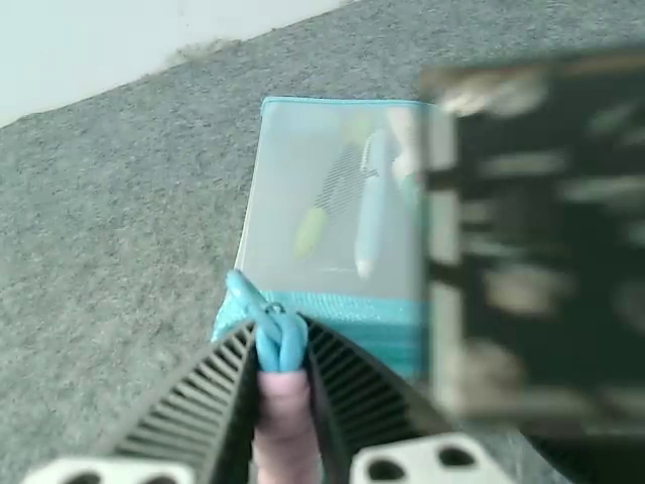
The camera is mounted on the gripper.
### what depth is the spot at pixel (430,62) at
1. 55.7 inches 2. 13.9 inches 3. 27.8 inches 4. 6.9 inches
2. 13.9 inches

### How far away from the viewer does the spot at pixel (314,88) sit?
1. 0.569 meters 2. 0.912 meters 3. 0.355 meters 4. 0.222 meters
3. 0.355 meters

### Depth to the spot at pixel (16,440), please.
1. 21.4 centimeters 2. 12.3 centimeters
1. 21.4 centimeters

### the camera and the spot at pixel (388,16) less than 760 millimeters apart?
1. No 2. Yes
2. Yes

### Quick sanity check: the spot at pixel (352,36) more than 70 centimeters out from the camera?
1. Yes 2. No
2. No

